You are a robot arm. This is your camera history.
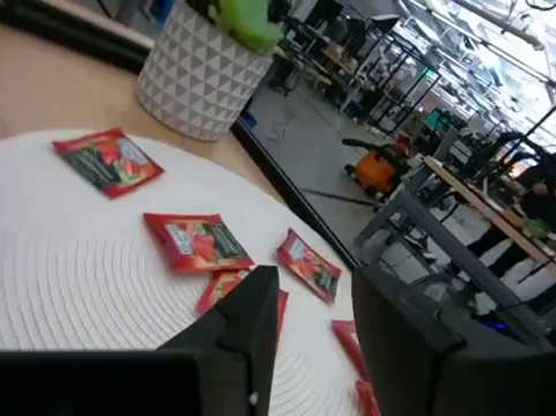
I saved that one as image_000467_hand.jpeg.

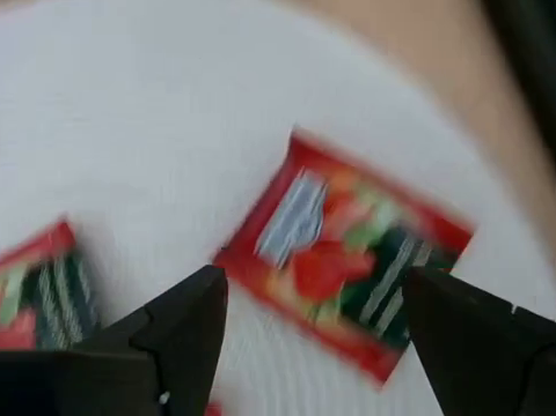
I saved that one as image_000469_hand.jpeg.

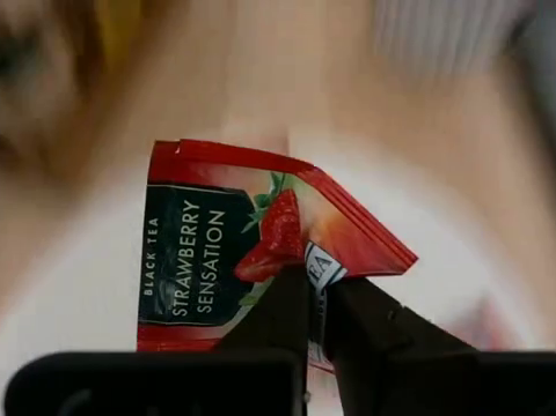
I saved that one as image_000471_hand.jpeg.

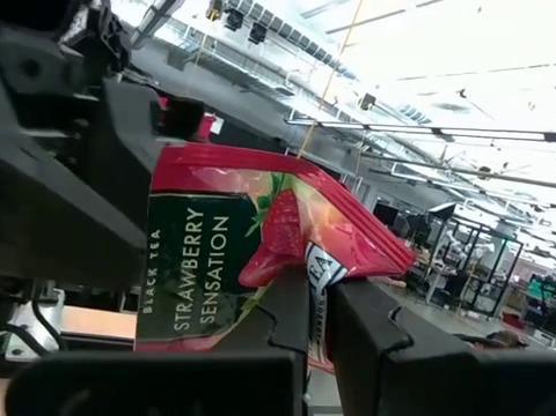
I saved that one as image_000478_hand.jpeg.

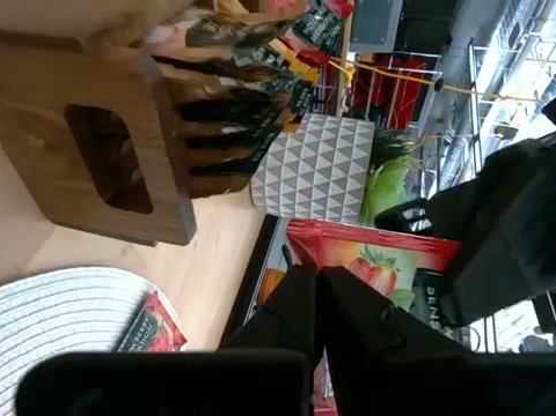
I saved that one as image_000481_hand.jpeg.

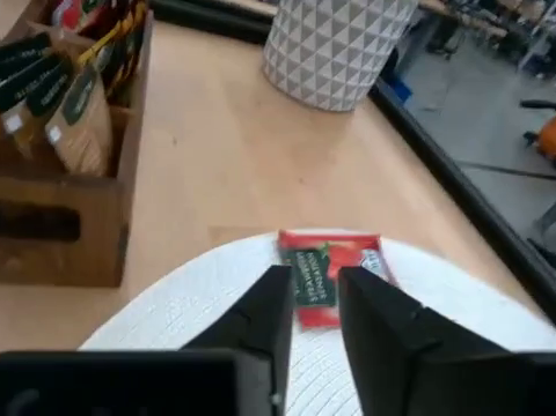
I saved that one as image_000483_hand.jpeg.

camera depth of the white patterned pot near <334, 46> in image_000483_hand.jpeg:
35 cm.
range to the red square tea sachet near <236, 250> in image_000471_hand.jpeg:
10 cm.
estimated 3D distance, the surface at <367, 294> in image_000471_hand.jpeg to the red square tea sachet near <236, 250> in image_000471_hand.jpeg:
4 cm.
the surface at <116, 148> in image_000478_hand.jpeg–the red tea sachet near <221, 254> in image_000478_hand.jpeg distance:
6 cm.
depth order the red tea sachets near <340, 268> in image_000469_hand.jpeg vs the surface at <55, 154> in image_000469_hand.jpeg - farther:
The surface at <55, 154> in image_000469_hand.jpeg.
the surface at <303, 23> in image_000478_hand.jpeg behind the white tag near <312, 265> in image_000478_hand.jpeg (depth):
412 cm.
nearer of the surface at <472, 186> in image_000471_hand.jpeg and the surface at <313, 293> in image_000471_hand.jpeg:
The surface at <313, 293> in image_000471_hand.jpeg.
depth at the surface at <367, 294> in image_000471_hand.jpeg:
8 cm.
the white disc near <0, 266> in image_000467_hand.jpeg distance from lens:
19 cm.
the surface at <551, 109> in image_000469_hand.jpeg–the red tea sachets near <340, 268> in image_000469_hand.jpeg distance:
10 cm.
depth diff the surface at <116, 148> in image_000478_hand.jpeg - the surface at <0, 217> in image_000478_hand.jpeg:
4 cm.
